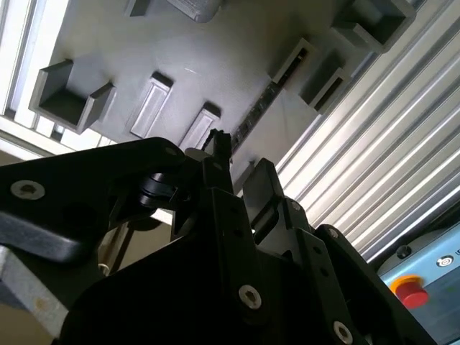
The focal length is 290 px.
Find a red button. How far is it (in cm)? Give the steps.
Pixel: (411, 290)
Edges: (403, 276), (414, 307)
Apparent span = √((414 − 403)² + (307 − 276)²) = 33 px
Real span ≈ 3.3 cm
Distance from the camera = focal length × real span ÷ apparent span = 290 × 3.3 ÷ 33 = 29.0 cm
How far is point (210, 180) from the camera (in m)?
0.101
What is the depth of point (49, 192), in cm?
6.8
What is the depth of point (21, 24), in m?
0.212
